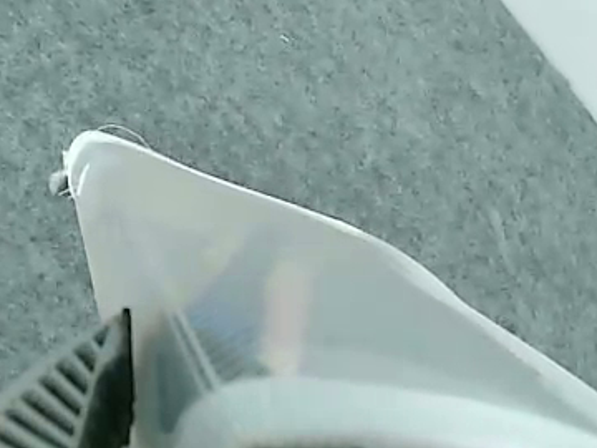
> Give an estimate of the distance between the surface at [563, 219] and the surface at [440, 29].
[A] 4.8 inches [B] 2.8 inches [C] 1.7 inches [D] 1.0 inches
A
> If I drew a straight line from the surface at [2, 126] to the surface at [428, 112], how long would it be?
[A] 2.8 inches [B] 8.4 inches [C] 4.8 inches
B
> Could you estimate how far the surface at [501, 256] is from the camera?
[A] 8.1 inches [B] 15.4 inches [C] 4.3 inches [D] 2.3 inches
B
> distance camera the surface at [307, 428]
[A] 8.2 inches [B] 4.0 inches [C] 1.9 inches [D] 16.7 inches
B
> Based on this photo, what's the distance between the surface at [146, 52] and the surface at [501, 256]?
[A] 5.4 inches [B] 3.7 inches [C] 2.5 inches [D] 8.0 inches
D
> Quick one: depth of the surface at [146, 52]?
[A] 12.5 inches [B] 27.3 inches [C] 5.8 inches
A
